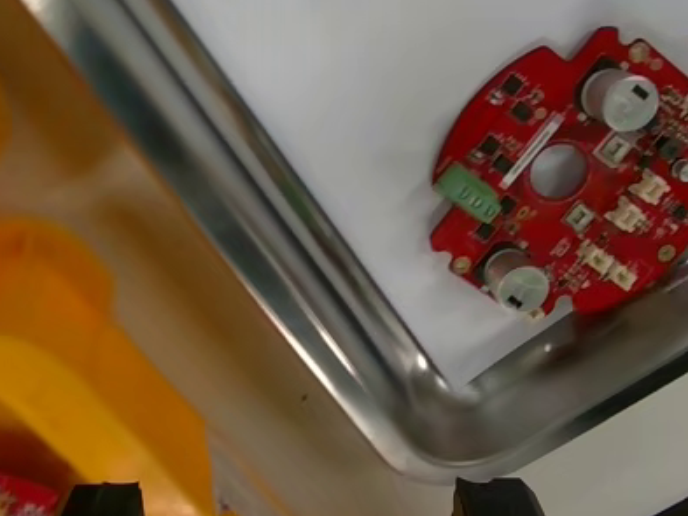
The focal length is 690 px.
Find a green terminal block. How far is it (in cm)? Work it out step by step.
Pixel: (459, 186)
Edge pixels: (443, 174), (497, 215)
Size in the image = √((497 - 443)² + (215 - 174)²) = 68 px
Actual size ≈ 2.1 cm
Distance = focal length · actual size / size in the image = 690 · 2.1 / 68 = 21.3 cm
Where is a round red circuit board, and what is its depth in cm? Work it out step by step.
Pixel: (625, 217)
Edge pixels: (482, 291), (670, 62)
Size in the image = √((670 - 482)² + (291 - 62)²) = 296 px
Actual size ≈ 9.0 cm
Distance = focal length · actual size / size in the image = 690 · 9.0 / 296 = 21.0 cm
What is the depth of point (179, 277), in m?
0.219
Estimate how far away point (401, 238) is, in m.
0.221
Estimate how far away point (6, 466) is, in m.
0.231
